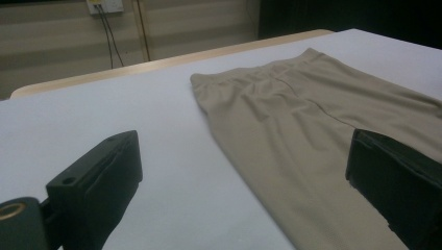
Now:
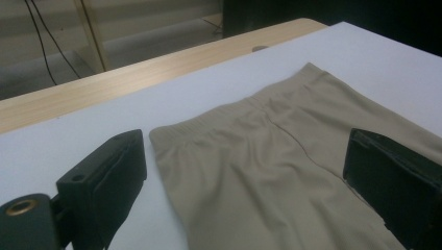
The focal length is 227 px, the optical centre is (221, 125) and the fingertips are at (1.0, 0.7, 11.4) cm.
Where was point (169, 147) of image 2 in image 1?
[202, 83]
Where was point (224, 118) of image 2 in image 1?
[240, 73]
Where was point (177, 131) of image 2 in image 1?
[208, 77]
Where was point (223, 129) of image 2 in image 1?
[238, 78]
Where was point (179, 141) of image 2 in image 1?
[208, 81]
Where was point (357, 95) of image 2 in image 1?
[344, 66]
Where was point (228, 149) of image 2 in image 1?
[240, 88]
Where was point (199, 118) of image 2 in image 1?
[223, 73]
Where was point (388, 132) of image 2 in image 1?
[365, 87]
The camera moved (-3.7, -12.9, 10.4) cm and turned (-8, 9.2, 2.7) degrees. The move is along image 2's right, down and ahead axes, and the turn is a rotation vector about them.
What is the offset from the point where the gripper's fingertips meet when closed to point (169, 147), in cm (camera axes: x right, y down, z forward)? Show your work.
In image 1: (202, 83)
Lens distortion: small
With the camera's turn undone = (202, 83) rotated by (8, -9.2, -2.7) degrees = (160, 49)
Shift in y = 49 - 147 = -98 px
Pixels from centre = 49 - 125 = -76 px
Depth = (focal length × move down - pixels from centre × move ahead) / shift = (227 × (-12.9) - (-76) × 10.4) / (-98) = (-2928.3 - (-790.4)) / (-98) = -2137.9 / (-98) = 21.8 cm
Right of the camera = (x - centre x) × depth / focal length = (169 - 221) × 21.8 / 227 = -5.0 cm
Down from the camera = (y - centre y) × depth / focal length = (147 - 125) × 21.8 / 227 = 2.1 cm
Offset = (right, down, depth) - fingertips = (-5.0, 2.1, 21.8) - (1.0, 0.7, 11.4) = (-6.0, 1.4, 10.4) cm
Would closing now pinch that exact spot? no
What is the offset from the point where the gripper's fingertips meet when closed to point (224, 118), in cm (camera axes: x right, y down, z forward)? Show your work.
In image 1: (240, 73)
Lens distortion: small
With the camera's turn undone = (240, 73) rotated by (8, -9.2, -2.7) degrees = (200, 38)
Shift in y = 38 - 118 = -80 px
Pixels from centre = 38 - 125 = -87 px
Depth = (focal length × move down - pixels from centre × move ahead) / shift = (227 × (-12.9) - (-87) × 10.4) / (-80) = (-2928.3 - (-904.8)) / (-80) = -2023.5 / (-80) = 25.3 cm
Right of the camera = (x - centre x) × depth / focal length = (224 - 221) × 25.3 / 227 = 0.3 cm
Down from the camera = (y - centre y) × depth / focal length = (118 - 125) × 25.3 / 227 = -0.8 cm
Offset = (right, down, depth) - fingertips = (0.3, -0.8, 25.3) - (1.0, 0.7, 11.4) = (-0.7, -1.5, 13.9) cm
Would closing now pinch that exact spot? no
